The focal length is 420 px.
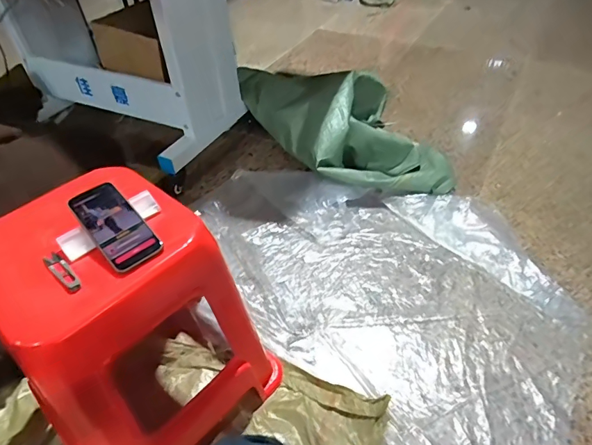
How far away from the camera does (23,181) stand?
3.729ft

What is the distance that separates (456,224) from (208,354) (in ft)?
2.81

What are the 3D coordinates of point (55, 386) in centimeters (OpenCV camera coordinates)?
(-32.7, 22.3, 56.6)

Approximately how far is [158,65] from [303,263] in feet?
2.89

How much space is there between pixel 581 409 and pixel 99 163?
2.11 meters

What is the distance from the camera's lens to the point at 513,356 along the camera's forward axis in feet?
3.36

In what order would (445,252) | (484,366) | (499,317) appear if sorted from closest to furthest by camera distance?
1. (484,366)
2. (499,317)
3. (445,252)

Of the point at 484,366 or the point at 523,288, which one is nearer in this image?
the point at 484,366

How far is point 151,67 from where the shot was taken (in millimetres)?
1482

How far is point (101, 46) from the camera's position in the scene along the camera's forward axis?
65.20 inches

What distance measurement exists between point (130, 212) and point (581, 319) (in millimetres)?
1136

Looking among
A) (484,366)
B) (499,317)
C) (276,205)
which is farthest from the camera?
(276,205)

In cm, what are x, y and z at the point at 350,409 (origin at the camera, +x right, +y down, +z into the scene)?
(12.0, 41.2, 91.9)

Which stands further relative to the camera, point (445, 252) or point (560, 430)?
point (445, 252)

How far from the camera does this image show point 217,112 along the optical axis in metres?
1.59

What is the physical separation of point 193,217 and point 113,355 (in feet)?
0.77

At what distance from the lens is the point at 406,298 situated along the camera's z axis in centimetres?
116.0

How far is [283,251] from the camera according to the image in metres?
1.31

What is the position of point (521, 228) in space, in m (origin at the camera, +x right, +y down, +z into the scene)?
(0.733, 0.019, 1.352)

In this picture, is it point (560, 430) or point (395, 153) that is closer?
point (560, 430)

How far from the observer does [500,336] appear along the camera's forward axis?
1.06m

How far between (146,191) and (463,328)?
85.3cm

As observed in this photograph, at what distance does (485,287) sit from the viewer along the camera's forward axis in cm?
116.9
